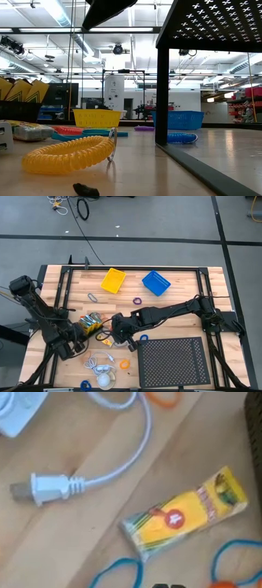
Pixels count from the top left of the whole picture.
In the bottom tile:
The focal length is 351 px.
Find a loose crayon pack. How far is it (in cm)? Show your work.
Location: (186, 516)
Opposite edges: (132, 543), (239, 486)
Size in pixels = √((239 - 132)² + (543 - 486)²) = 121 px
Actual size ≈ 9.6 cm
Distance from the camera = focal length · actual size / size in pixels = 351 · 9.6 / 121 = 27.8 cm
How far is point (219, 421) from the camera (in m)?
0.306
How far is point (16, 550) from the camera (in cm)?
25.8
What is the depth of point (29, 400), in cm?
23.5
